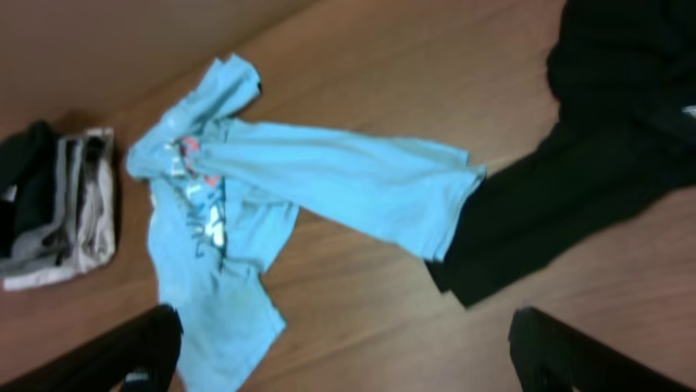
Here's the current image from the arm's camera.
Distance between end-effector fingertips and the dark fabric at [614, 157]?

The gap is 41.3 centimeters.

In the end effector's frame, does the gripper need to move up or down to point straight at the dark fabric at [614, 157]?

It's down in the gripper's frame.

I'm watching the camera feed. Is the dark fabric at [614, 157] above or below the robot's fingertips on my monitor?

The dark fabric at [614, 157] appears above the robot's fingertips in the frame.

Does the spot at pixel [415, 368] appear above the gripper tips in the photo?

No.

